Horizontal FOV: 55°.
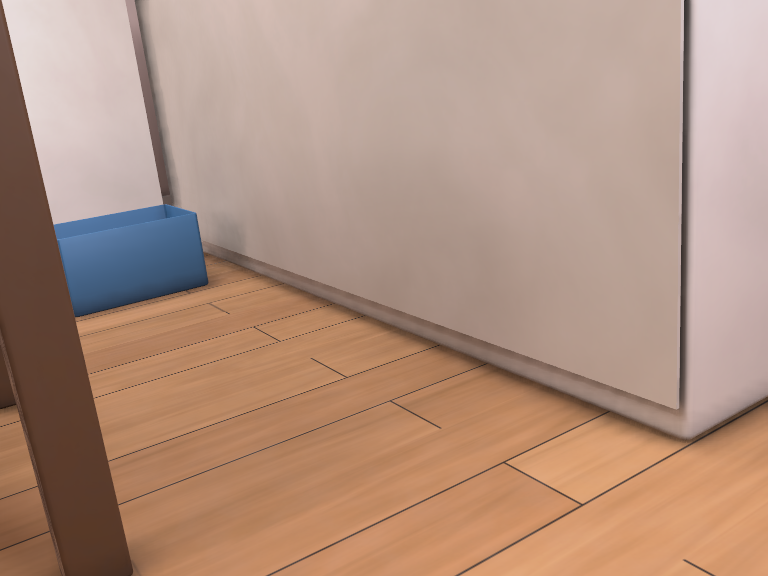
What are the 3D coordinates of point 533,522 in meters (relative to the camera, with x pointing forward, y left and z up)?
(0.753, -0.153, -0.239)

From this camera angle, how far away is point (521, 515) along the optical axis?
76.7 cm

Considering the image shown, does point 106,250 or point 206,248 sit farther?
point 206,248

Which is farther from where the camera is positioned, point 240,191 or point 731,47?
point 240,191

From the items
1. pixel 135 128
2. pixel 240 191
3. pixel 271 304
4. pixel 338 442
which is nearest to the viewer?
pixel 338 442

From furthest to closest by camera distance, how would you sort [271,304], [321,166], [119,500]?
[271,304]
[321,166]
[119,500]

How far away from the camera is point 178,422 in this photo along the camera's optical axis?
1.07 meters

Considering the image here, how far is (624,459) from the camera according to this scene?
2.790 feet

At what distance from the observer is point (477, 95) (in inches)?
39.38

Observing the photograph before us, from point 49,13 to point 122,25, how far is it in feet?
0.61

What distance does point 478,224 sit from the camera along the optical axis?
3.489ft

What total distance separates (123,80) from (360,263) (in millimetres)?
1097

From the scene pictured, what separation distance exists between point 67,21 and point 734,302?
1802mm

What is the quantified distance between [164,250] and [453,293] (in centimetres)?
85.0

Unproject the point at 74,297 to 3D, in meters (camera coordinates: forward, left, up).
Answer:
(1.632, 0.685, -0.021)

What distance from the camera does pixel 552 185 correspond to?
0.93 meters

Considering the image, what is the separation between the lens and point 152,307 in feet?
5.46

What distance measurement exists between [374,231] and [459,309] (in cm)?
24.5

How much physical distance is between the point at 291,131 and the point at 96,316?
2.005ft

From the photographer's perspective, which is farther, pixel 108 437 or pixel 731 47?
pixel 108 437

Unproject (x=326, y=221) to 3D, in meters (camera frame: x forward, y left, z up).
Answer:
(1.448, 0.113, 0.131)

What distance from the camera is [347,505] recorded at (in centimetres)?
81.7

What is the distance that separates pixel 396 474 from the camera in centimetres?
86.9
